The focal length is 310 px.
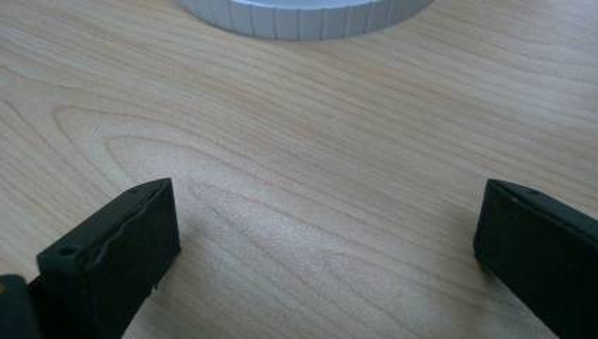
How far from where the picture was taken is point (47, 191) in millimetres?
103

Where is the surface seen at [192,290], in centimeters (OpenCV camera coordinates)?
(-3.1, 3.5, 8.8)

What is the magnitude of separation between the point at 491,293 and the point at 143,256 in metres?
0.094

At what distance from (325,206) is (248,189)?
0.026m

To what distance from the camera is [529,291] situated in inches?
2.66

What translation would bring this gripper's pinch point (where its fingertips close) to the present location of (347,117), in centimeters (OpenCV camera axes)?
(1.0, -2.6, 0.4)

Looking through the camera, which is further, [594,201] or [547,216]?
[594,201]

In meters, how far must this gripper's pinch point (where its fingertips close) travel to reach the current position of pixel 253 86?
0.049

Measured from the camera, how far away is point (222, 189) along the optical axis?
103 millimetres

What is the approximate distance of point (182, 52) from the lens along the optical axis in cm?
13.3

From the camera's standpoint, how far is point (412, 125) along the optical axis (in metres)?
0.115

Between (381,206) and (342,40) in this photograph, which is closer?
(381,206)

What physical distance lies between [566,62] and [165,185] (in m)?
0.163

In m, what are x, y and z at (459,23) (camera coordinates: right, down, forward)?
(0.074, -0.067, 0.141)

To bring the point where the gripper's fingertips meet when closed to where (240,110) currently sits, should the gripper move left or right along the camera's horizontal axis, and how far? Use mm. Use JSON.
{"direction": "left", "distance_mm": 31}

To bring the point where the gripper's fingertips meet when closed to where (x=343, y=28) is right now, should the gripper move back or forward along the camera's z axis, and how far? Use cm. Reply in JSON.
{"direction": "forward", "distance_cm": 2.0}

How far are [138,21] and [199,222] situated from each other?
4.16 inches

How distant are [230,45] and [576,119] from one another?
14.1 centimetres

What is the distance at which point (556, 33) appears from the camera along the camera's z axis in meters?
0.137

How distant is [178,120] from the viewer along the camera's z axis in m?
0.116

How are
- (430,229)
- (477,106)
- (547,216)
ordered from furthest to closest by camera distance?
(477,106)
(430,229)
(547,216)

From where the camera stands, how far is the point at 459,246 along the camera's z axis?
9.4 cm

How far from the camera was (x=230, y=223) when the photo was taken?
98 millimetres

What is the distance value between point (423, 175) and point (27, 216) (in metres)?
0.132

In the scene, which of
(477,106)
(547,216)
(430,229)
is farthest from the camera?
(477,106)

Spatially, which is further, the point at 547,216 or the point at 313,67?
the point at 313,67

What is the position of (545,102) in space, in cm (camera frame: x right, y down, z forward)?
(9.7, -2.6, 11.9)
